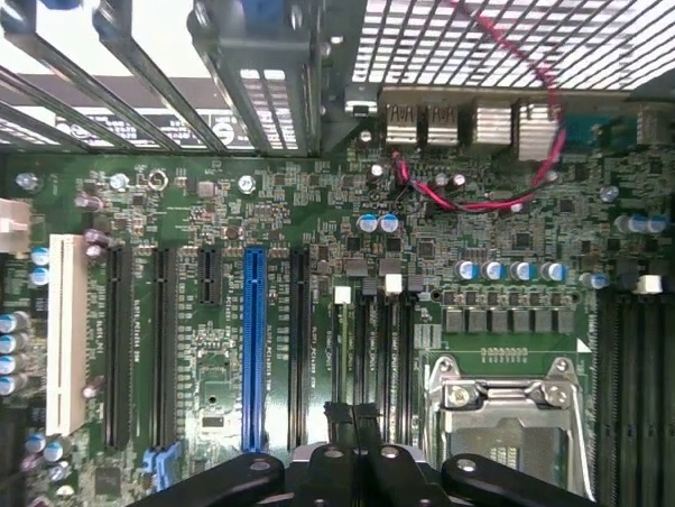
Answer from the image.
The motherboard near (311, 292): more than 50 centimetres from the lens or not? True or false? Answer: false
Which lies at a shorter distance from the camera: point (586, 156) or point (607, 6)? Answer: The closer one is point (607, 6).
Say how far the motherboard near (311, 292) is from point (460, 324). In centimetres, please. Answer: Estimated: 7.1 centimetres.
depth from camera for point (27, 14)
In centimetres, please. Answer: 9.6 centimetres or so.
